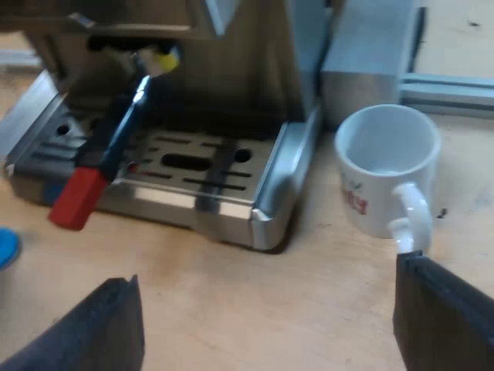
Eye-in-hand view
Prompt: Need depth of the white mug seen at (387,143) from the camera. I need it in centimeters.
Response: The white mug seen at (387,143) sits about 44.1 centimeters away.

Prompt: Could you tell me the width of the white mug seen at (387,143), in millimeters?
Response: Something like 77 millimeters.

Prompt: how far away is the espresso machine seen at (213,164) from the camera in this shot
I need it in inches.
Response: 18.2 inches, roughly.

